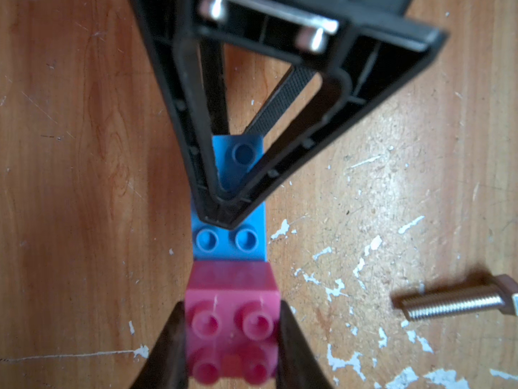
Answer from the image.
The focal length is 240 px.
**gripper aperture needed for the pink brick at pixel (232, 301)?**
2.8 centimetres

